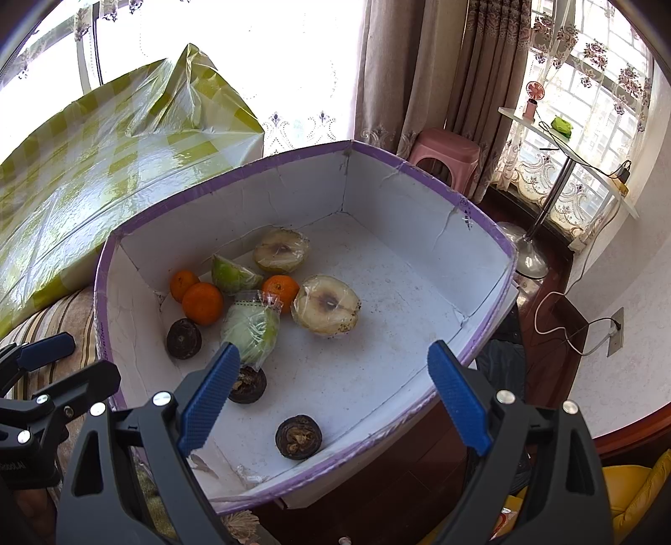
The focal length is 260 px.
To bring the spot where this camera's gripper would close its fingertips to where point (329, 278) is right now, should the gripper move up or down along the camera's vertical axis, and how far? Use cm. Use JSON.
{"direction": "up", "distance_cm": 3.5}

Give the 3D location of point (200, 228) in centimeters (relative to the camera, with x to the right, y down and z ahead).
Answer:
(-14.3, -5.0, 24.5)

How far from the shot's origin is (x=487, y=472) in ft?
0.129

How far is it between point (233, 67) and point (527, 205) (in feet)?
5.706

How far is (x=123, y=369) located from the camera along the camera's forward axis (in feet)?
0.397

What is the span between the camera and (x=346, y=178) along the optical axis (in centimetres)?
33.1

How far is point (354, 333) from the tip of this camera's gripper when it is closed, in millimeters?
130

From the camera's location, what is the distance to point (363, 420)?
202 millimetres

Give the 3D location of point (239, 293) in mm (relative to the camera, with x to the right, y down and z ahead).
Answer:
(-92, 16, 238)

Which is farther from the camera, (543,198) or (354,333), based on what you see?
(543,198)

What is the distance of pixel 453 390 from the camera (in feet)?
0.268

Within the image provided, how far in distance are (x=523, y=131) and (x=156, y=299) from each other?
5.759 feet

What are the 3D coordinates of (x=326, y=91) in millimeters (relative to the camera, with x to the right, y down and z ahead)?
(-31, -749, 852)

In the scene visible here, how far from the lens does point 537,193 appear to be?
119.5 centimetres

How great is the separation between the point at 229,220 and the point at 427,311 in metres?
0.242

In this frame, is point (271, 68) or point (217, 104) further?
point (271, 68)

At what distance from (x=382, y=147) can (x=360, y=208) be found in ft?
2.720

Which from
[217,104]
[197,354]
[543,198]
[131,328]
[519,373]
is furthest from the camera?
[543,198]

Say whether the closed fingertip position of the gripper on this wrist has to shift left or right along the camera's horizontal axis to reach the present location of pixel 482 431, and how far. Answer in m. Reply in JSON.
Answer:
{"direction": "right", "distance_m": 0.043}

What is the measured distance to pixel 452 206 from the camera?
24.0 centimetres

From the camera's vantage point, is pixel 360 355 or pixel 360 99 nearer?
pixel 360 355

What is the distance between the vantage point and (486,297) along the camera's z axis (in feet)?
0.765

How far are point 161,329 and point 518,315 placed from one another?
48.71 inches

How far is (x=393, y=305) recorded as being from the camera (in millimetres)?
278

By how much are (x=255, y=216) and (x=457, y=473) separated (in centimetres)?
89.0

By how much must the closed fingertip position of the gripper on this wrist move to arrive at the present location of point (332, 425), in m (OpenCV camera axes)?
(-0.003, 0.093, 0.069)

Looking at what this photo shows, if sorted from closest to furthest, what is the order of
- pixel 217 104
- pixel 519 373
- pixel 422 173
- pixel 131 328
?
pixel 131 328
pixel 422 173
pixel 217 104
pixel 519 373
